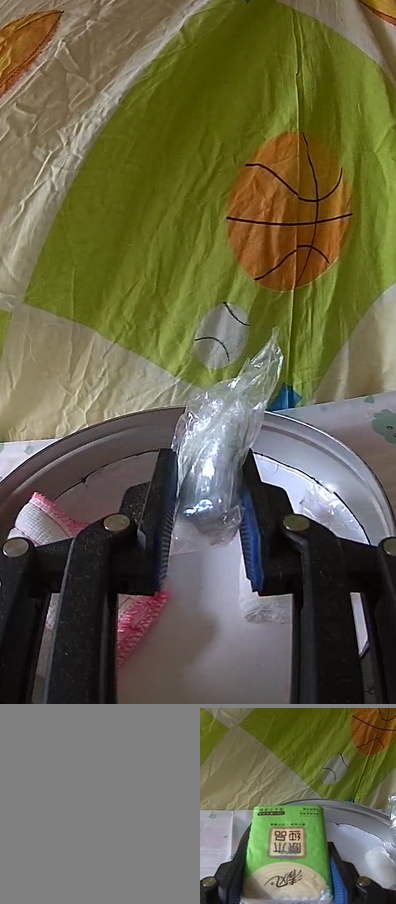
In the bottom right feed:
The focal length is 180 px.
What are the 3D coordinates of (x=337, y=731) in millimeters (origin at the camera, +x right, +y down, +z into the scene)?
(81, -150, 341)

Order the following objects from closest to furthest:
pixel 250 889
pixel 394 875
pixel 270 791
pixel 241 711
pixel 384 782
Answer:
pixel 250 889, pixel 394 875, pixel 241 711, pixel 270 791, pixel 384 782

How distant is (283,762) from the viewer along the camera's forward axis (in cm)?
35.0

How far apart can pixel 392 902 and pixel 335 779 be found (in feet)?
1.12

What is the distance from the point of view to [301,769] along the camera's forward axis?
14.40 inches

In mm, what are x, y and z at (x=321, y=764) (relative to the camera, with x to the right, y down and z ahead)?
(49, -85, 368)

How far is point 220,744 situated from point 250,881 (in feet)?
0.88

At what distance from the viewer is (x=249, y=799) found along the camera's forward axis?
371mm

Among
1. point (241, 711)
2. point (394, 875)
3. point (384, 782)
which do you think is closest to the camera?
point (394, 875)

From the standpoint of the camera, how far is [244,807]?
1.231 ft

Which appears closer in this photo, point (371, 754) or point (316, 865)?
point (316, 865)

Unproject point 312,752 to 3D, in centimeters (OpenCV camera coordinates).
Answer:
(3.0, -10.7, 35.3)

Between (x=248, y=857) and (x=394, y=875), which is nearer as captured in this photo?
(x=248, y=857)

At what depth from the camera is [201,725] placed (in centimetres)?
24.8

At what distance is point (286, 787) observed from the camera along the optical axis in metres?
0.38

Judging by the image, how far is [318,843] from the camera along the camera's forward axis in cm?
10.5

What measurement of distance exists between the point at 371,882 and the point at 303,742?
30.8cm

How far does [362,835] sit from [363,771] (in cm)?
15.8

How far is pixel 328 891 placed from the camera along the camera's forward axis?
87 mm

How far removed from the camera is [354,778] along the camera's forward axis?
403 millimetres

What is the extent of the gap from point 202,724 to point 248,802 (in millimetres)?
186

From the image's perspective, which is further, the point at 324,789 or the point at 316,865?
the point at 324,789

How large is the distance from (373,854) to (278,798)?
8.84 inches
